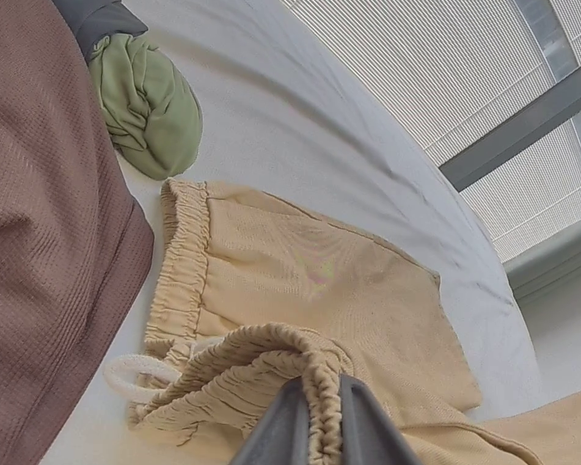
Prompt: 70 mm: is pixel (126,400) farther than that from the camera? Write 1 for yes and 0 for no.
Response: 1

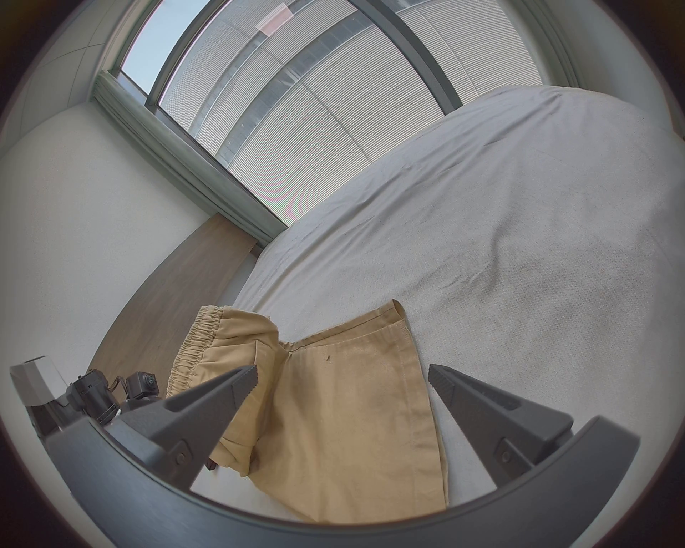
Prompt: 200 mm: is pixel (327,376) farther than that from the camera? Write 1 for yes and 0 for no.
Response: 1

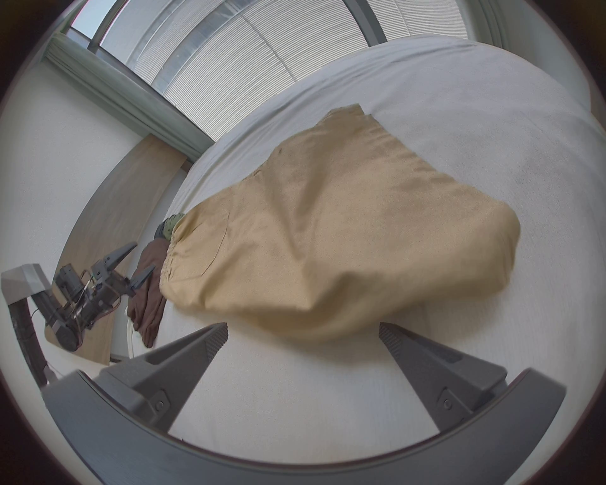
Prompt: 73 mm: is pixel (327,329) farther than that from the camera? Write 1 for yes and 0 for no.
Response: 1

